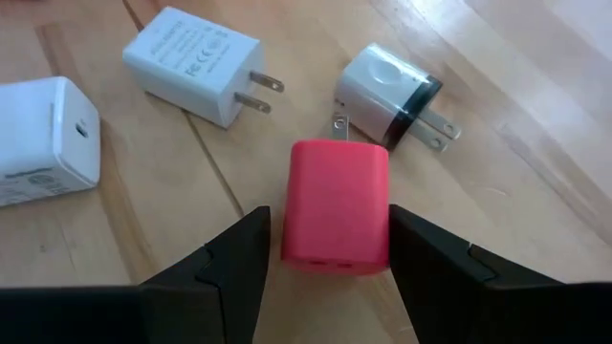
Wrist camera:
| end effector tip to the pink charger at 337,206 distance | 1.5 centimetres |
